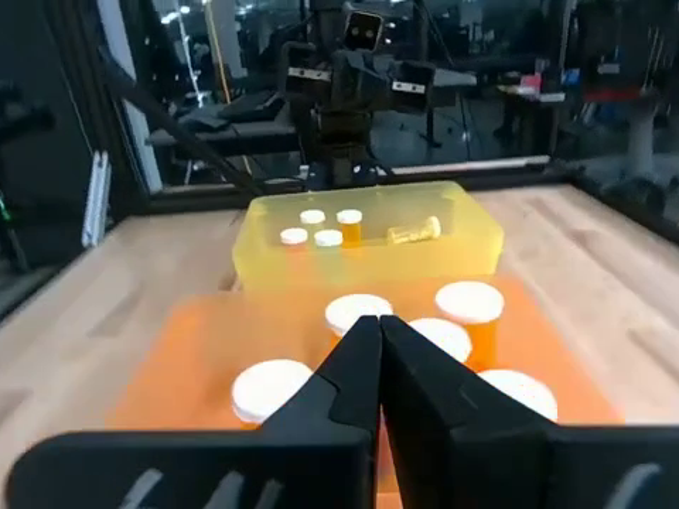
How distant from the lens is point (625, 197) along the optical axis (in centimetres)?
61.9

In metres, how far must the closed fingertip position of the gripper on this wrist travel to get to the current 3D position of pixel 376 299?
0.218

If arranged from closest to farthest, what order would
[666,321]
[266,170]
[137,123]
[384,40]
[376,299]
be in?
[376,299]
[666,321]
[384,40]
[137,123]
[266,170]

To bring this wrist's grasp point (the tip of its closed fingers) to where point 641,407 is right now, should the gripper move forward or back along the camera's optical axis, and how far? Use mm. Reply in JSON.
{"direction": "forward", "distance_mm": 197}

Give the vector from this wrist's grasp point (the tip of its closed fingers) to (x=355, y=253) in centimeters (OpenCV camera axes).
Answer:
(0.4, -1.9, 29.9)

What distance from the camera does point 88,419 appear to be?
0.329 m

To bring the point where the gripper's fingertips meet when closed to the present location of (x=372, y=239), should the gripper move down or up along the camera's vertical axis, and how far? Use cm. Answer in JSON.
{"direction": "up", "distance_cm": 3.7}

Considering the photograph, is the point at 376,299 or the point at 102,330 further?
the point at 102,330

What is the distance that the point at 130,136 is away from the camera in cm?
71.2

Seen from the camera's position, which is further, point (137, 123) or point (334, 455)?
point (137, 123)

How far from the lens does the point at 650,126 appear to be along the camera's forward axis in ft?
8.963

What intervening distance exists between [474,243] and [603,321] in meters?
0.128

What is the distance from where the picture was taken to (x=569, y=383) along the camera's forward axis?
0.845ft

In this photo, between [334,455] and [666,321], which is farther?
[666,321]

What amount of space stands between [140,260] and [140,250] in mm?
34

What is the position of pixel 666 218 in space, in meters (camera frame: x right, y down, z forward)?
(0.401, -0.044, 0.555)

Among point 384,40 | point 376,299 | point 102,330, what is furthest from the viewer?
point 384,40

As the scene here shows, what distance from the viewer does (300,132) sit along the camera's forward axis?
42.18 inches

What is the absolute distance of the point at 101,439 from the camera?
0.035 m

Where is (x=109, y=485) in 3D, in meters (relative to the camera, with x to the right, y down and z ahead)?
(-0.018, 0.018, 0.036)

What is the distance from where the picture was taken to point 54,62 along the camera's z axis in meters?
0.698

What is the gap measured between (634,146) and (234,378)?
125.58 inches

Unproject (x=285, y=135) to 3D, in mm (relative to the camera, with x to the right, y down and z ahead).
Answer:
(-126, -278, 1068)

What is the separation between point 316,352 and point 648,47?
243.7 cm

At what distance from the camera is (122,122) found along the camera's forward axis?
68.9cm

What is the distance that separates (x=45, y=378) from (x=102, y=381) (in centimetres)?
5.2

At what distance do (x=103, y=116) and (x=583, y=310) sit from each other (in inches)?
26.57
